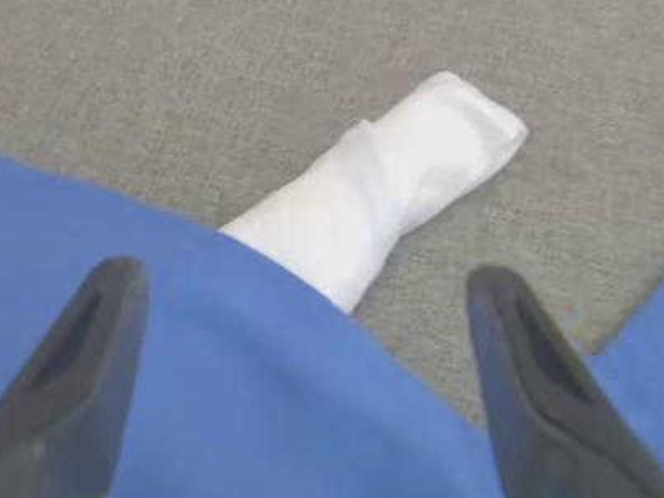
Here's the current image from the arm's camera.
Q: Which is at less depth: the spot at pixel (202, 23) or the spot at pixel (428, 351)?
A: the spot at pixel (428, 351)
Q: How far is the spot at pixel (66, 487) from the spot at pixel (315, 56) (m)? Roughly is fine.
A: 0.17 metres
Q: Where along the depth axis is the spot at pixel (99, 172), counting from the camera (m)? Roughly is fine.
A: 0.21 metres
